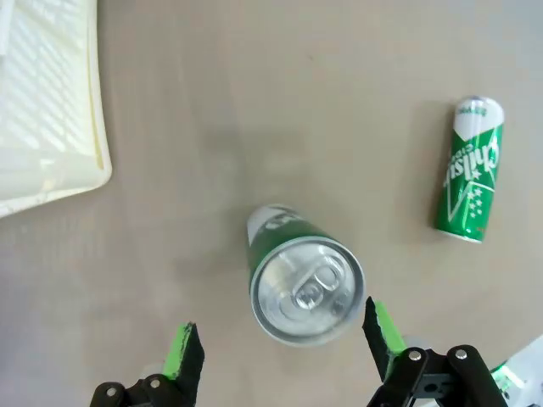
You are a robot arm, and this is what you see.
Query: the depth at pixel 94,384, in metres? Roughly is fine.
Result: 0.26
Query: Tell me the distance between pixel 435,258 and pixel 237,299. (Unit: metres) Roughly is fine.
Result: 0.20
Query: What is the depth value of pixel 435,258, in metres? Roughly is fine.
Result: 0.28
